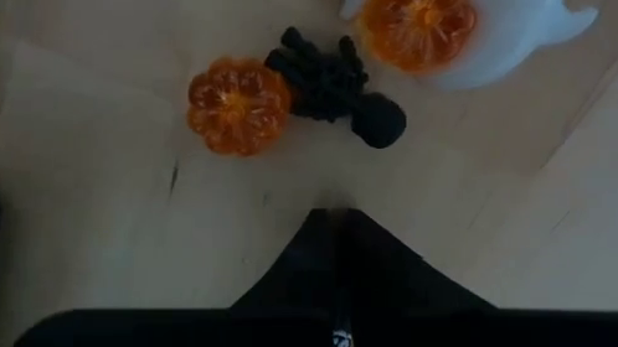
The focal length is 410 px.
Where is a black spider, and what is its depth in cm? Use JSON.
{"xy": [330, 83], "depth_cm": 8.3}
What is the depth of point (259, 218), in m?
0.104
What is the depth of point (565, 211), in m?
0.106
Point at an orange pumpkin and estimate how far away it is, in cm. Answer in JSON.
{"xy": [238, 105], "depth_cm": 8.3}
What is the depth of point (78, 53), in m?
0.088
